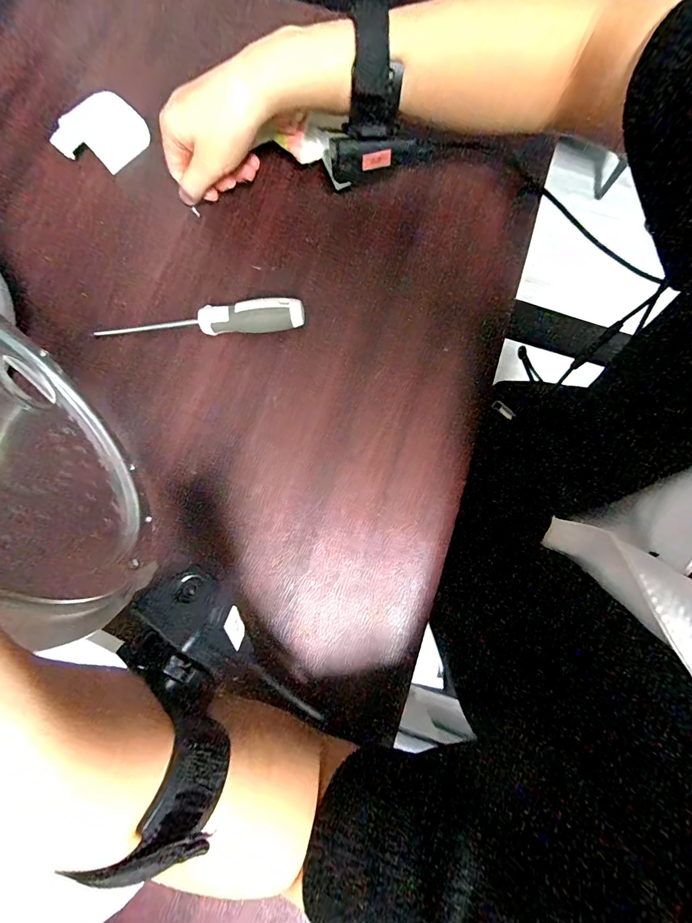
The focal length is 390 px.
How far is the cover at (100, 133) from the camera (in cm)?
37.6
